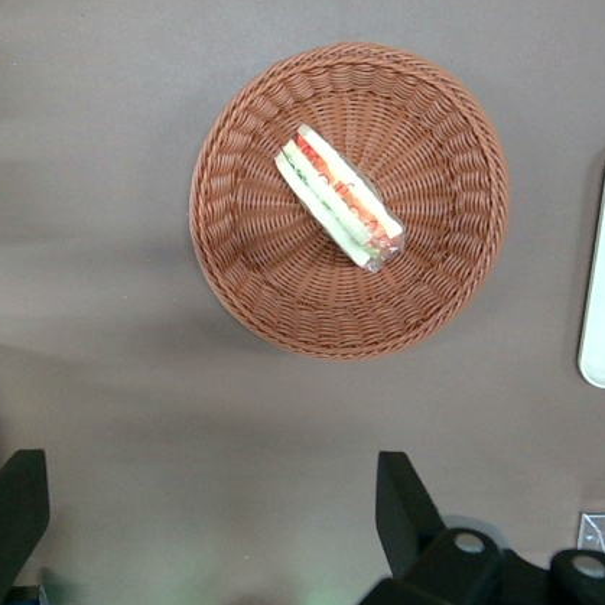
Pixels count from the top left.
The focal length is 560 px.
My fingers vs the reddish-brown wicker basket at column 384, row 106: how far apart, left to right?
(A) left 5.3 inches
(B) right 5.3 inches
B
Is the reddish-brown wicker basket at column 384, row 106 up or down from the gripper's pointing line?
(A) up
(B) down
A
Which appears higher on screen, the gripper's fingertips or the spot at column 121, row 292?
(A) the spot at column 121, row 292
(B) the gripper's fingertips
A
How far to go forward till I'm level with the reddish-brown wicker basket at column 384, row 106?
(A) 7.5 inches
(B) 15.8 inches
B
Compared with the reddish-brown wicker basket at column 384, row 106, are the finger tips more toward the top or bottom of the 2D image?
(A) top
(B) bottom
B
